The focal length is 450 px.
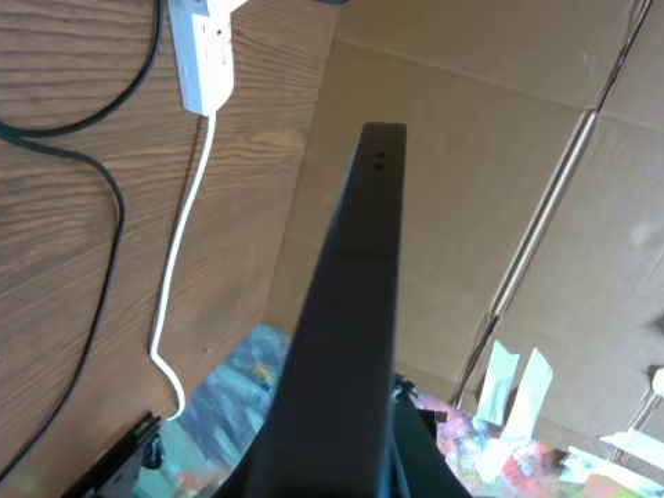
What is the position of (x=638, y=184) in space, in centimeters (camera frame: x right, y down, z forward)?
(48.7, -10.2, 72.3)

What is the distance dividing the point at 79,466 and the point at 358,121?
65.3cm

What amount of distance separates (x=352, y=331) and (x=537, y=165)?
30.31 inches

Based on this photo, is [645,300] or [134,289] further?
[645,300]

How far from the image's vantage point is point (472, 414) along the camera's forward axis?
915 millimetres

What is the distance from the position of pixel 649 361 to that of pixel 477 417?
0.320 meters

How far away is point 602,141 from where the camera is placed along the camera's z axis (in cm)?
71.9

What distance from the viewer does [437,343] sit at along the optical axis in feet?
2.922

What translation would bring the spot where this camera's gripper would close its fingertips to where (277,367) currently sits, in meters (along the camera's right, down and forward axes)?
(-0.120, 0.233, 0.917)

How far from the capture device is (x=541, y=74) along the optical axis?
2.342ft

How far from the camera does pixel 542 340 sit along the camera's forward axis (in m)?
0.835

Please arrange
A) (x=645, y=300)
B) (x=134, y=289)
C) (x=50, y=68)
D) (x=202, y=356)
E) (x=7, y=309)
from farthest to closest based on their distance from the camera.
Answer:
(x=645, y=300), (x=202, y=356), (x=134, y=289), (x=7, y=309), (x=50, y=68)

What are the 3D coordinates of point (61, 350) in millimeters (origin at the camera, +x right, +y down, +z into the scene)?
(-236, 89, 382)

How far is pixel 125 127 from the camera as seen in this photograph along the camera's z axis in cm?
36.1

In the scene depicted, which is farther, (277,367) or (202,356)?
(277,367)

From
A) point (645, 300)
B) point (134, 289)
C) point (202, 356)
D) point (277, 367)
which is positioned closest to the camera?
point (134, 289)

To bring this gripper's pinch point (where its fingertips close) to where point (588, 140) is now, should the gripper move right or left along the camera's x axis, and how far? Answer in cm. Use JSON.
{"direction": "right", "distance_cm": 41.2}

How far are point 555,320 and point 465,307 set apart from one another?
0.514 feet

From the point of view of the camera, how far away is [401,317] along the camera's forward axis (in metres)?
0.893

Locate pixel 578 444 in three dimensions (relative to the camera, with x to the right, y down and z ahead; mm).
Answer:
(478, 380, 877)

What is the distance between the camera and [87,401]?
44.6cm

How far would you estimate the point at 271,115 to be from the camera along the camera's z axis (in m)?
0.641

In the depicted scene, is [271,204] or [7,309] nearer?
[7,309]

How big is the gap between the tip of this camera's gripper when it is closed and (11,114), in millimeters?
278

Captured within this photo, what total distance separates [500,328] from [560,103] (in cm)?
40.5

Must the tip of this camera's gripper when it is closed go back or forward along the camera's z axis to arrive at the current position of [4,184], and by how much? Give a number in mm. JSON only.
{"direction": "forward", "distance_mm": 180}

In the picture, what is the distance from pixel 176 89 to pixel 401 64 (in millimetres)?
467
